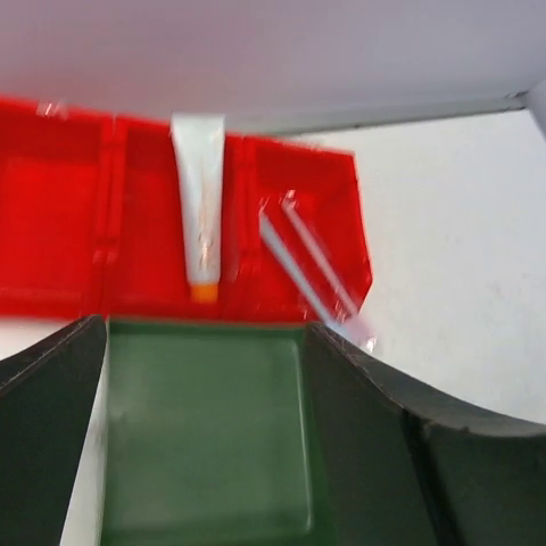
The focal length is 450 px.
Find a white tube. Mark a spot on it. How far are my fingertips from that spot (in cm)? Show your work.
Where the fingertips would meet: at (202, 329), depth ≈ 14.9 cm
White tube: at (198, 135), depth ≈ 40.2 cm
Ahead = object depth − fingertip depth = 40.2 − 14.9 = 25.3 cm
Right of the fingertips ≈ -1.2 cm
Down from the fingertips ≈ -14.5 cm
Straight-line distance = √(ahead² + right² + down²) = √(25.3² + (-1.2)² + (-14.5)²) = 29.2 cm
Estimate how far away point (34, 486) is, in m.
0.09
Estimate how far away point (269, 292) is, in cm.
45.2
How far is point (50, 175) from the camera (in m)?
0.43
